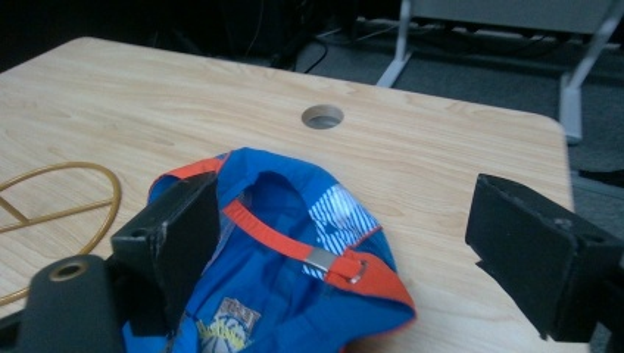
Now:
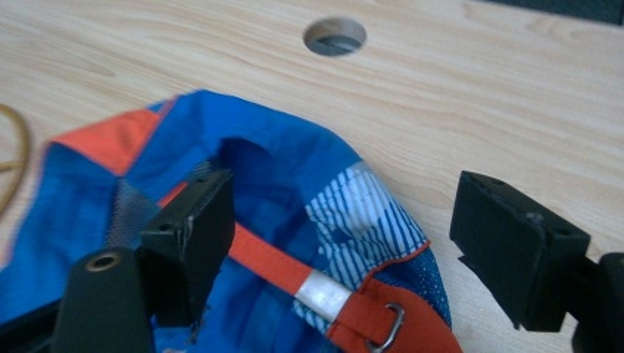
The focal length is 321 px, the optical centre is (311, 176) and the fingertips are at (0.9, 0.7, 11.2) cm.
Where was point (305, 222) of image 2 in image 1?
[308, 224]
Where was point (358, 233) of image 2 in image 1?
[339, 223]
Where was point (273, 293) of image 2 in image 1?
[289, 266]
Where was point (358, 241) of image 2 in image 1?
[340, 231]
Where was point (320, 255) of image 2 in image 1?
[318, 242]
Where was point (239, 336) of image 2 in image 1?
[270, 287]
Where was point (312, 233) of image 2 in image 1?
[313, 229]
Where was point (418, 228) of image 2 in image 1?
[374, 219]
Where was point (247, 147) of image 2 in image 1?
[272, 180]
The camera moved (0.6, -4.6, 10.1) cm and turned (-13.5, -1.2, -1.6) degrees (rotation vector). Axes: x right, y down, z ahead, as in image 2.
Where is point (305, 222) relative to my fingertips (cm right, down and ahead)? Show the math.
Match in image 1: (308, 224)
Lens distortion: small
Without the rotation = (308, 224) rotated by (13.5, 1.2, 1.6) degrees = (314, 148)
Disparity in y = 148 - 222 = -74 px
Pixels from centre = 148 - 176 = -28 px
Depth = (focal length * move down - pixels from centre * move ahead) / disparity = (321 * (-4.6) - (-28) * 10.1) / (-74) = (-1476.6 - (-282.8)) / (-74) = -1193.8 / (-74) = 16.1 cm
Right of the camera = (x - centre x) * depth / focal length = (305 - 311) * 16.1 / 321 = -0.3 cm
Down from the camera = (y - centre y) * depth / focal length = (222 - 176) * 16.1 / 321 = 2.3 cm
Offset = (right, down, depth) - fingertips = (-0.3, 2.3, 16.1) - (0.9, 0.7, 11.2) = (-1.2, 1.6, 4.9) cm
Is that point where the fingertips would close? no
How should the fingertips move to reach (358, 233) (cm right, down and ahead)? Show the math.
Match in image 1: (339, 223)
Lens distortion: small
Without the rotation = (339, 223) rotated by (13.5, 1.2, 1.6) degrees = (345, 148)
Disparity in y = 148 - 233 = -85 px
Pixels from centre = 148 - 176 = -28 px
Depth = (focal length * move down - pixels from centre * move ahead) / disparity = (321 * (-4.6) - (-28) * 10.1) / (-85) = (-1476.6 - (-282.8)) / (-85) = -1193.8 / (-85) = 14.0 cm
Right of the camera = (x - centre x) * depth / focal length = (358 - 311) * 14.0 / 321 = 2.0 cm
Down from the camera = (y - centre y) * depth / focal length = (233 - 176) * 14.0 / 321 = 2.5 cm
Offset = (right, down, depth) - fingertips = (2.0, 2.5, 14.0) - (0.9, 0.7, 11.2) = (1.1, 1.8, 2.8) cm
Is that point where the fingertips would close? no
